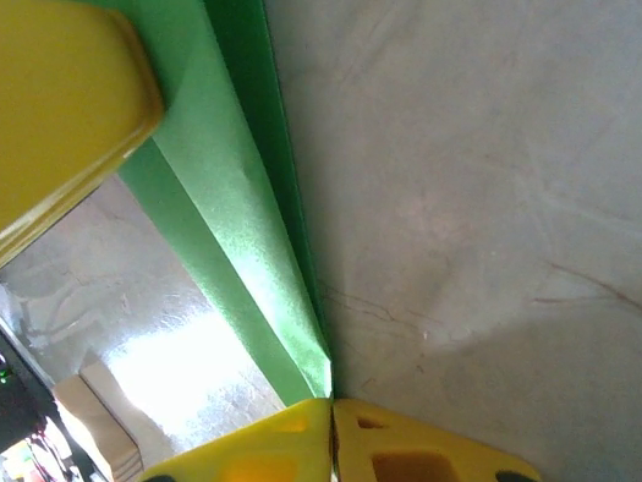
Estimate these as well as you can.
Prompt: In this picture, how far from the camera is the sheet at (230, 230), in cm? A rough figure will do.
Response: 8 cm

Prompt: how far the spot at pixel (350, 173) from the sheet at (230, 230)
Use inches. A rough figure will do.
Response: 1 in

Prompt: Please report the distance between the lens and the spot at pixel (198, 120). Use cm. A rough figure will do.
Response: 7 cm

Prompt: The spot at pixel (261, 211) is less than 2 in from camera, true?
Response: no

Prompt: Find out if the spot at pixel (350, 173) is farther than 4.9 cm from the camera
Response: yes

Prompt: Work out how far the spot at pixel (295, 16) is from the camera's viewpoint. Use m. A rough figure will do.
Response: 0.06 m

